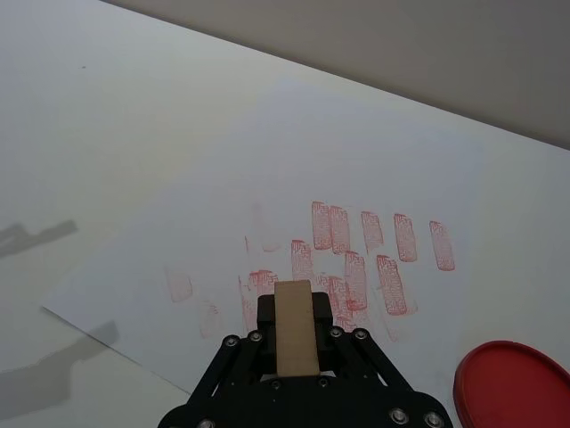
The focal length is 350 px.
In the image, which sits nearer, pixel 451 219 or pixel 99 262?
pixel 99 262

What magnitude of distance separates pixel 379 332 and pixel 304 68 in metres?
0.281

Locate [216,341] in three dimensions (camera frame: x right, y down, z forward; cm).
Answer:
(-3.5, 6.7, 18.5)

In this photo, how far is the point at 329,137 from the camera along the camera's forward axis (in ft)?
0.990

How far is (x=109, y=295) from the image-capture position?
0.197 meters

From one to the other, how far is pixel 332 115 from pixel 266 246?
0.155m

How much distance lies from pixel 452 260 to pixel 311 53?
0.260 m

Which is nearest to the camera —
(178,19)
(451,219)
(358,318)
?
(358,318)

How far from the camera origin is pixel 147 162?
26.9 cm

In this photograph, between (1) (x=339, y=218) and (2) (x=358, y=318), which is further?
(1) (x=339, y=218)

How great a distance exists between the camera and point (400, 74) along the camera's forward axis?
1.126 feet

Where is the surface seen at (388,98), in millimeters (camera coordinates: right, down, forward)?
(104, -114, 343)

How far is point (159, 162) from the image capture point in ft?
0.885

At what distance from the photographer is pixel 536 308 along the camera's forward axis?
8.43 inches

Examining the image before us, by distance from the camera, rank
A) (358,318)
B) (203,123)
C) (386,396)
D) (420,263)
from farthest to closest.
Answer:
(203,123)
(420,263)
(358,318)
(386,396)

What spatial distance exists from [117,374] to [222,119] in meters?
0.215

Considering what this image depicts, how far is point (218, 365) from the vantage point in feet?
0.457

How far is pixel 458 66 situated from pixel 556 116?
0.310 feet

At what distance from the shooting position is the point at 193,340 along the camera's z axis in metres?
0.184

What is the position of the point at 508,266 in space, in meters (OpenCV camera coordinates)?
(0.151, 0.035, 0.232)

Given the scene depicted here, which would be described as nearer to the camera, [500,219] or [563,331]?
[563,331]

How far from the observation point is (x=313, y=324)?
159 millimetres

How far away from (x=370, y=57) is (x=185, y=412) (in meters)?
0.343
